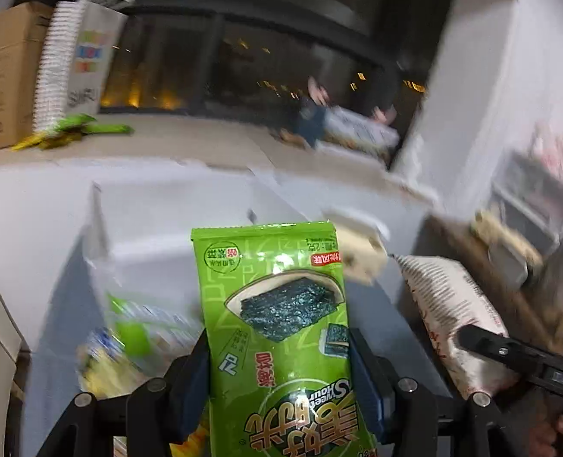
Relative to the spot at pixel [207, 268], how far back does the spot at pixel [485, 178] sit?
0.566 m
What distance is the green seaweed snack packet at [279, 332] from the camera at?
0.098 m
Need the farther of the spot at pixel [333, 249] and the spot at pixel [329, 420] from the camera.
the spot at pixel [333, 249]
